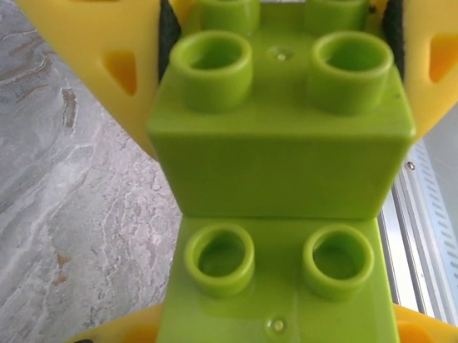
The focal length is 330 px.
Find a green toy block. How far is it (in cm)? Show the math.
Position in the image: (276, 301)
Opposite edges: (165, 300), (390, 300)
Apparent size = 390 − 165 = 225 px
Real size ≈ 3.3 cm
Depth = focal length × real size ÷ apparent size = 330 × 3.3 ÷ 225 = 4.8 cm
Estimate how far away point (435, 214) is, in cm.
33.3
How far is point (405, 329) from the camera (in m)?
0.068
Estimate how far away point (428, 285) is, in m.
0.262
